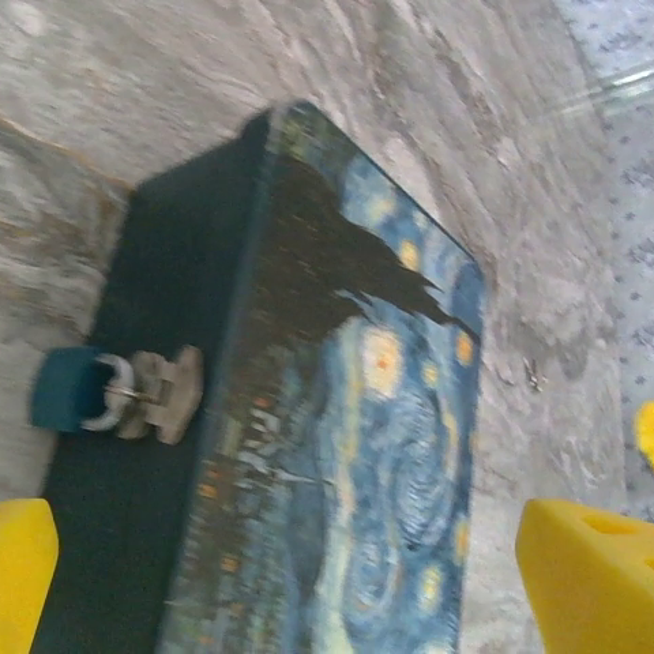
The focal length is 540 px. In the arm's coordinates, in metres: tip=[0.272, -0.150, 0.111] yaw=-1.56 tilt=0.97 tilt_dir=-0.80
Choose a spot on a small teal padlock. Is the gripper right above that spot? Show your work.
Small teal padlock: pixel (70, 388)
Where the gripper would land: (181, 507)
Error right in the picture ≈ -0.005 m
Error up in the picture ≈ 0.027 m
Picture right, in the arm's axes = (cos(yaw), sin(yaw)) = (cos(-1.56), sin(-1.56)) = (0.011, -1.000)
Picture up, in the arm's axes = (-sin(yaw), cos(yaw)) = (1.000, 0.011)
Move = error right × picture right + error up × picture up = -0.005 × (0.011, -1.000) + 0.027 × (1.000, 0.011) = (0.027, 0.005) m
New position = tip + move = (0.272, -0.150) + (0.027, 0.005) = (0.299, -0.145) m
Length of the move = √(0.027² + 0.005²) = 0.027 m
Lined up (within 0.02 m)? 0.027 ≥ 0.02, so no
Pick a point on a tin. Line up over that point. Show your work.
Tin: pixel (353, 410)
Where the gripper would land: (181, 507)
Error right in the picture ≈ 0.053 m
Error up in the picture ≈ 0.021 m
Picture right, in the arm's axes = (cos(yaw), sin(yaw)) = (cos(-1.56), sin(-1.56)) = (0.011, -1.000)
Picture up, in the arm's axes = (-sin(yaw), cos(yaw)) = (1.000, 0.011)
Move = error right × picture right + error up × picture up = 0.053 × (0.011, -1.000) + 0.021 × (1.000, 0.011) = (0.022, -0.053) m
New position = tip + move = (0.272, -0.150) + (0.022, -0.053) = (0.294, -0.203) m
Length of the move = √(0.022² + (-0.053)²) = 0.057 m
Lined up before the move (within 0.02 m)? 0.057 ≥ 0.02, so no
